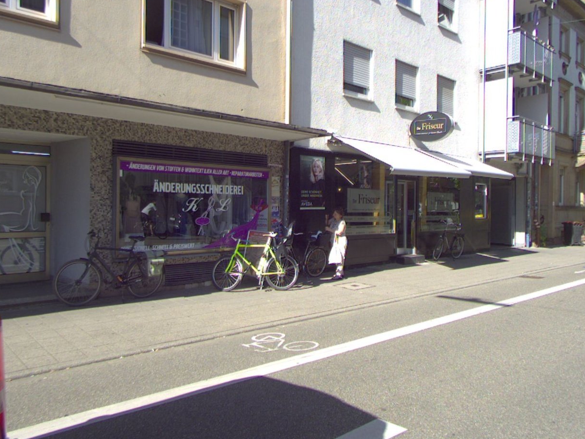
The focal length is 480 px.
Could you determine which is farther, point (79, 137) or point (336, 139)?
point (336, 139)

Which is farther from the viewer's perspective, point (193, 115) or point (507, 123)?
point (507, 123)

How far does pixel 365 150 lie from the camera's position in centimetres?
1118

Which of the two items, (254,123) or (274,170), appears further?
(274,170)

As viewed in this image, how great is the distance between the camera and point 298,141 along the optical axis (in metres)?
10.7

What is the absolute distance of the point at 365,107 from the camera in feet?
40.6

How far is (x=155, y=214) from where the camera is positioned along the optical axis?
8850 mm

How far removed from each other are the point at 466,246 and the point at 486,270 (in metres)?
2.63

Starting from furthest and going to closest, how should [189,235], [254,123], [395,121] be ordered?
[395,121], [189,235], [254,123]

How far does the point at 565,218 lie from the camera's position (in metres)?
22.6

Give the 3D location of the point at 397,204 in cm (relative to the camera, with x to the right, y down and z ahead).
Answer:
(288, -41, 1335)

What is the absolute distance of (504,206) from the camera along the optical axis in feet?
67.1

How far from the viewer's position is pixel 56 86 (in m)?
7.06

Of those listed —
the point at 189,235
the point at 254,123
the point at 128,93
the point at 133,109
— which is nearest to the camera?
the point at 133,109

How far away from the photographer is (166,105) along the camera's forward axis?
7064mm

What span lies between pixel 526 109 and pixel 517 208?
3.83m

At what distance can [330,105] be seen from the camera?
11419mm

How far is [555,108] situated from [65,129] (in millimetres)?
21085

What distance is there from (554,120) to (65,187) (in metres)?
20.8

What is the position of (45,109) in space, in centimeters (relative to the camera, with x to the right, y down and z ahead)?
(-375, -161, 694)

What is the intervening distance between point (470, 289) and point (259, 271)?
169 inches

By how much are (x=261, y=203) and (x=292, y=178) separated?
112 centimetres

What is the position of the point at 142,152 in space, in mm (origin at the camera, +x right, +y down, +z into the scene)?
(-2620, -1119, 8079)
